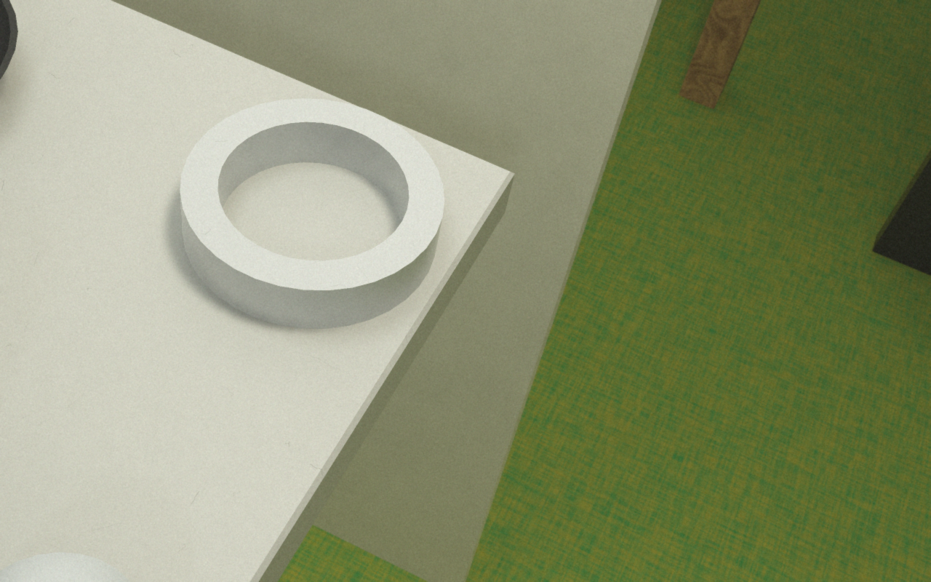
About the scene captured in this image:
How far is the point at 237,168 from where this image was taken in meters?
0.492

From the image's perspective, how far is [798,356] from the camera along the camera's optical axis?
1.586 m

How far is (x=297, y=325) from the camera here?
1.503 ft

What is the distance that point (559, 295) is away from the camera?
35.41 inches

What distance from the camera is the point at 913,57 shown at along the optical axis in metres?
2.046

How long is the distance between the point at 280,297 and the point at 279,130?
0.086 m

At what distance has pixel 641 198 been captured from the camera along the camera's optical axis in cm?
172.9

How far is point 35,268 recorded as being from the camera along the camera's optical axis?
18.05 inches

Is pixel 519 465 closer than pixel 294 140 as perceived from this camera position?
No

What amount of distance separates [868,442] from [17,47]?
1.250 m

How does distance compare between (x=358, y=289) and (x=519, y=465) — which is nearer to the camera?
(x=358, y=289)

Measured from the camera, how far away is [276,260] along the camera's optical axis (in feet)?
1.469

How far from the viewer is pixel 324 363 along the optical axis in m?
0.451

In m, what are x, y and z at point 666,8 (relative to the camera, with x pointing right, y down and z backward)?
(0.345, -0.484, -2.029)

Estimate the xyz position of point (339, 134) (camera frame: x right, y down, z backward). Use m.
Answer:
(-0.053, -0.066, -0.502)

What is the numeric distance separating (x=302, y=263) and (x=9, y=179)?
0.442ft

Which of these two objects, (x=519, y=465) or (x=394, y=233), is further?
(x=519, y=465)

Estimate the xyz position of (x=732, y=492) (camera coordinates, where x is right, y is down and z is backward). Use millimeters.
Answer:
(324, 244, -1436)

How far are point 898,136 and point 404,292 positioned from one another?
1626 mm

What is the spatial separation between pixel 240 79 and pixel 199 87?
0.019 meters

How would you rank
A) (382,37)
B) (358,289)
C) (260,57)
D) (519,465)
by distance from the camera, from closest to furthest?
1. (358,289)
2. (382,37)
3. (260,57)
4. (519,465)

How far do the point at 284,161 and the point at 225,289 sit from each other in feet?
0.261

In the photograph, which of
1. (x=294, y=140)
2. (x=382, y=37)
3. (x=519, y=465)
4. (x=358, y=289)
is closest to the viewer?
(x=358, y=289)
